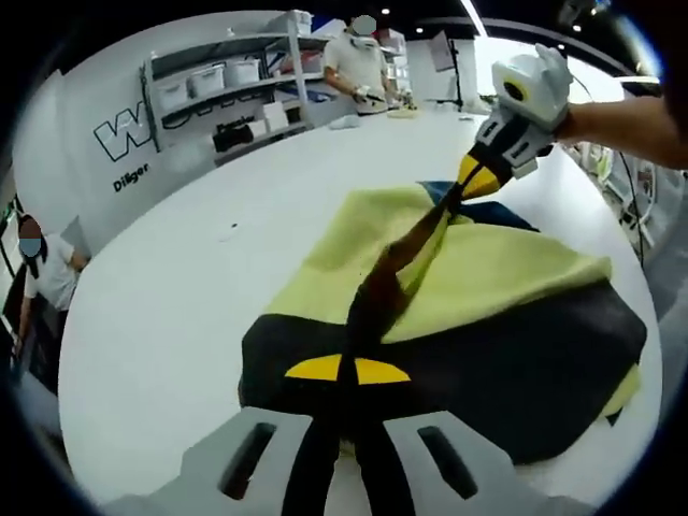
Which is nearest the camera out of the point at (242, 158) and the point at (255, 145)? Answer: point at (242, 158)
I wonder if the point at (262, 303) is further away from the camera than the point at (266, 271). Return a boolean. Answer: False
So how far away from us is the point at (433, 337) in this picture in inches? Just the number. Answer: 5.0
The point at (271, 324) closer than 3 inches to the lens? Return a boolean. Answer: False
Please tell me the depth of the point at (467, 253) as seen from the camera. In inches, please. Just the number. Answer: 6.4
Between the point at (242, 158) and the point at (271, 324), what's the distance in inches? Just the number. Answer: 32.2
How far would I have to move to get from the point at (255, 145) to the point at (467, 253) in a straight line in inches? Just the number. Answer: 101.8
